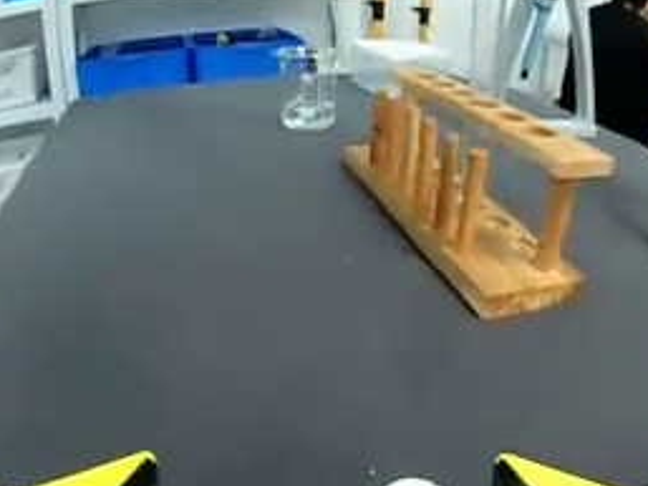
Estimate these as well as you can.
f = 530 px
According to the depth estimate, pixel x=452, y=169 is 30.1 cm from the camera.
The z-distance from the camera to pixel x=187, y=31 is 229.2 cm.
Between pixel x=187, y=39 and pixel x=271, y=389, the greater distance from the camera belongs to pixel x=187, y=39.
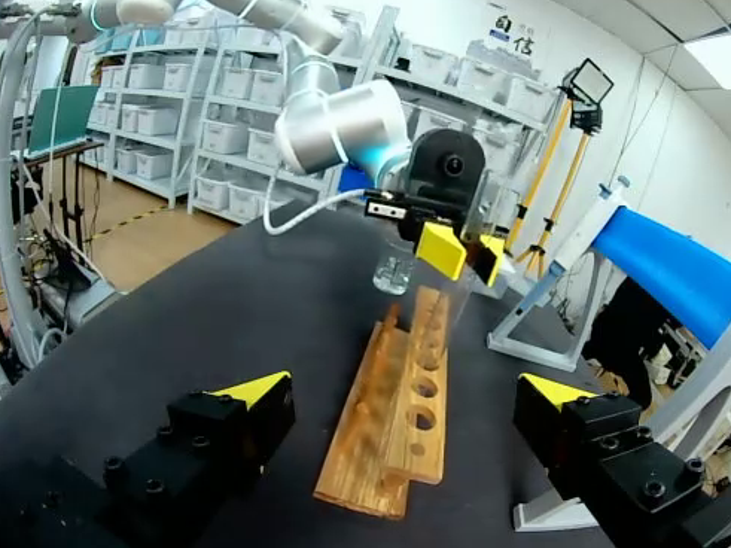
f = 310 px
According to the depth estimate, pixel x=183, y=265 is 41.2 cm from the camera.
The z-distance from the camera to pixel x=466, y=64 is 151.0 cm.
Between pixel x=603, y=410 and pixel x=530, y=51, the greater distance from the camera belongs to pixel x=530, y=51.
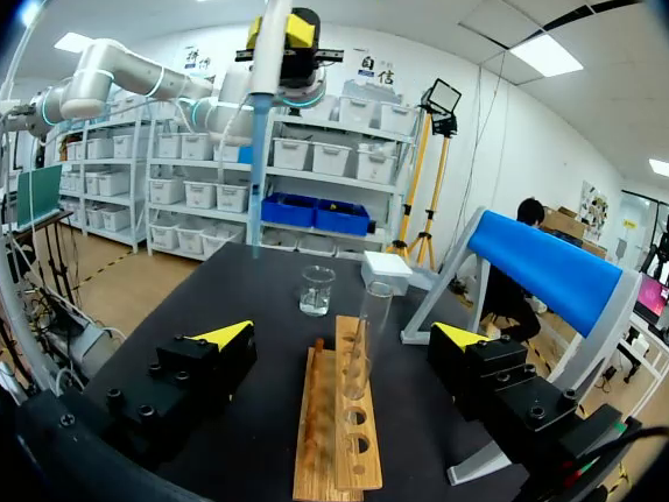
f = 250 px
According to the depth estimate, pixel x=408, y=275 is 58.1 cm from the camera.
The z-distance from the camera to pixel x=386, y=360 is 37.5 cm.
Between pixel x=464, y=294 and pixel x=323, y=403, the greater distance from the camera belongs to pixel x=464, y=294.
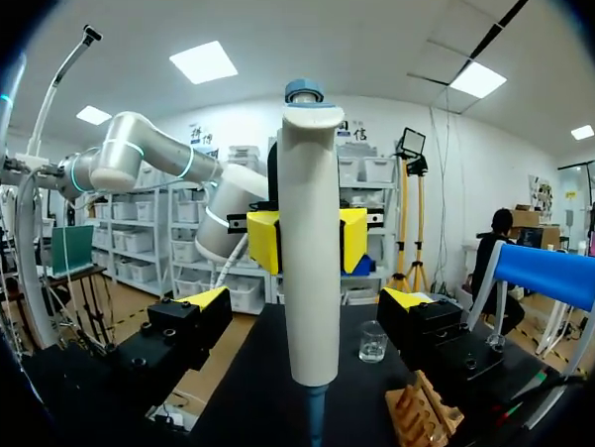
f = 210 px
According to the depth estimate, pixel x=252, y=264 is 199.2 cm from the camera.
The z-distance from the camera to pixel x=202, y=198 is 243.7 cm.
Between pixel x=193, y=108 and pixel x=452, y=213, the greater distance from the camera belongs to pixel x=193, y=108.
